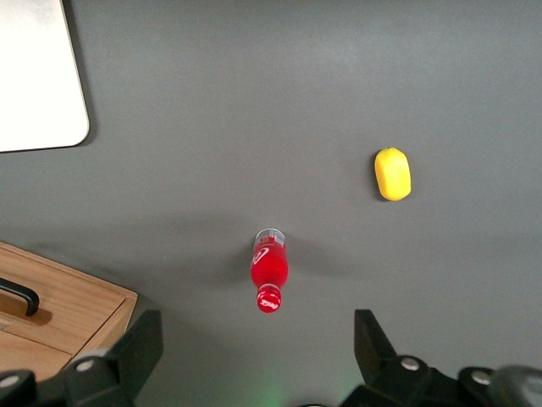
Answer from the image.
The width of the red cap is 1.1 inches.
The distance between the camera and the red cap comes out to 14.8 inches.
